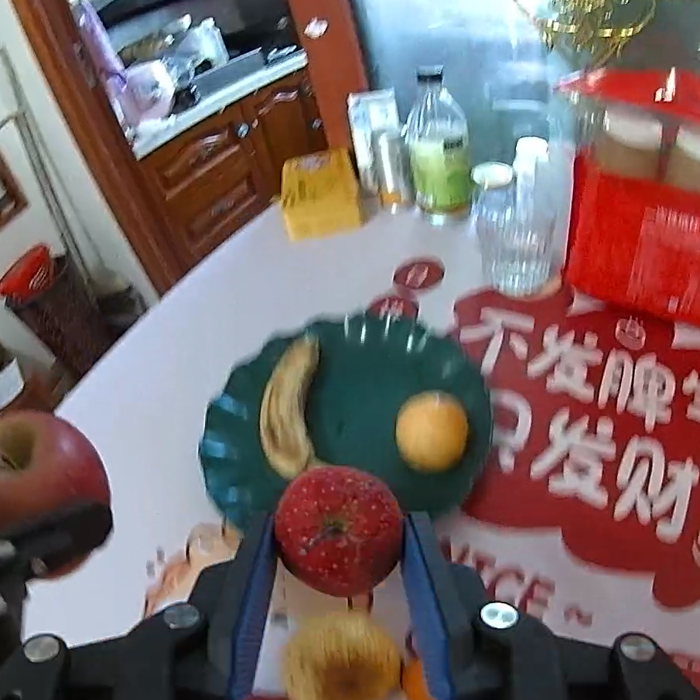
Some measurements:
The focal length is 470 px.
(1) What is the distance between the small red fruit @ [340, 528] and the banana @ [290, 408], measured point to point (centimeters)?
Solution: ~27.9 centimeters
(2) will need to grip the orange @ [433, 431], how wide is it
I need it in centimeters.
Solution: ~5.5 centimeters
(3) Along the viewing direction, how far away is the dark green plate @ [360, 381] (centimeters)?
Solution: ~42.3 centimeters
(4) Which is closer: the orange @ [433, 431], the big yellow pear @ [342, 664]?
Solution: The big yellow pear
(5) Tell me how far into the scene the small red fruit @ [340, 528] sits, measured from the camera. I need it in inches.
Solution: ~4.2 inches
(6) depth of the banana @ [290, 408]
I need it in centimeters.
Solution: ~38.2 centimeters
